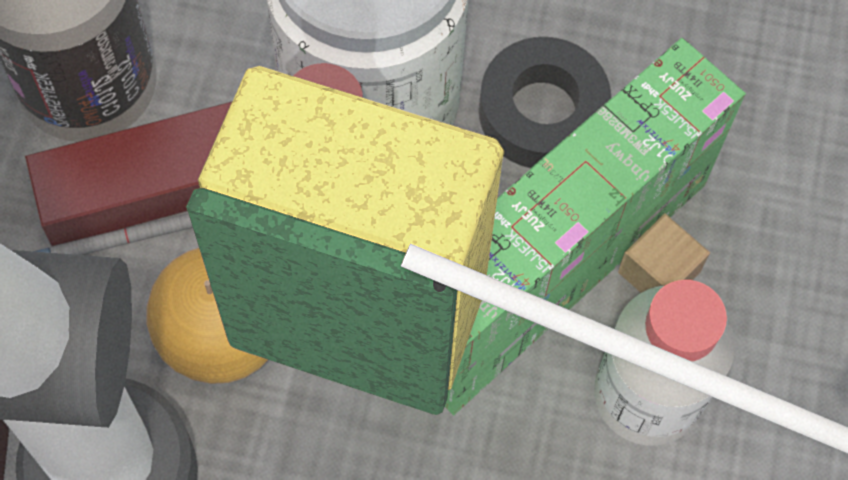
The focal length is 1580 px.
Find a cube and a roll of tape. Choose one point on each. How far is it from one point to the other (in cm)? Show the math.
Cube: pixel (663, 256), depth ≈ 71.1 cm
Roll of tape: pixel (530, 69), depth ≈ 75.9 cm
Difference in the image plane ≈ 10.6 cm
Depth difference = 75.9 − 71.1 = 4.8 cm
Distance = √(difference in the image plane² + depth difference²) = √(10.6² + 4.8²) = 11.6 cm
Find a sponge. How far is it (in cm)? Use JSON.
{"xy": [343, 234], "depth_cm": 34.8}
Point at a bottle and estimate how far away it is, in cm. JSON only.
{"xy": [678, 331], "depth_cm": 61.8}
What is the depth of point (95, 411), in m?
0.501
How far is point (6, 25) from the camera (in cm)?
66.3
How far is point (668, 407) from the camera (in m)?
0.650
